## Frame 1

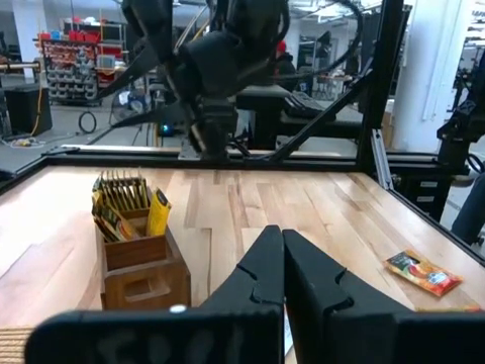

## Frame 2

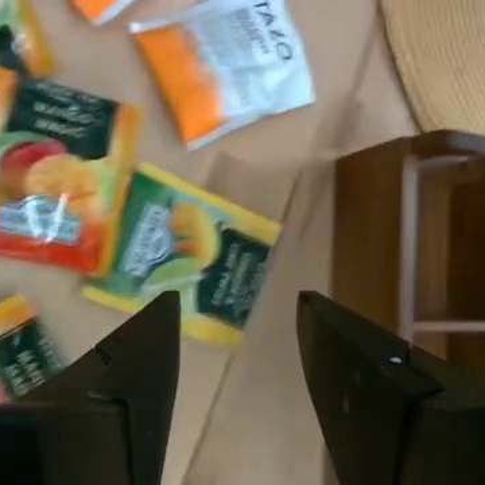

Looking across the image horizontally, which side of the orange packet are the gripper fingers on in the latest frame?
right
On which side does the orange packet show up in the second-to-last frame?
right
